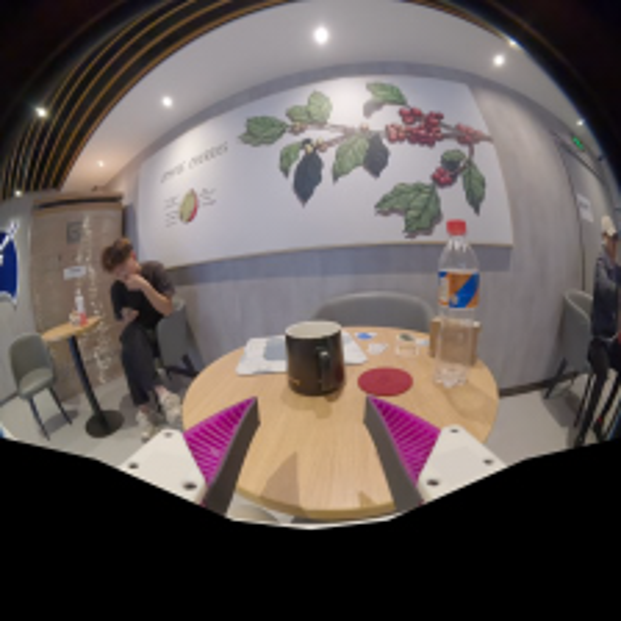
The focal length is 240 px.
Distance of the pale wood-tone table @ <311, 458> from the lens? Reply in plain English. Seen from the camera, the pale wood-tone table @ <311, 458> lies at a depth of 23.0 cm.
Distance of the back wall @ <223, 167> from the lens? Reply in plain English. Seen from the camera, the back wall @ <223, 167> lies at a depth of 143.6 cm.
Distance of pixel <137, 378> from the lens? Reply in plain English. Seen from the camera, pixel <137, 378> lies at a depth of 127.5 cm.
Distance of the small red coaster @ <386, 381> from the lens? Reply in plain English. Seen from the camera, the small red coaster @ <386, 381> lies at a depth of 37.8 cm.
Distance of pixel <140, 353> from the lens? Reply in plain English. Seen from the camera, pixel <140, 353> lies at a depth of 124.5 cm.
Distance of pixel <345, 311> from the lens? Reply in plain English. Seen from the camera, pixel <345, 311> lies at a depth of 126.0 cm.
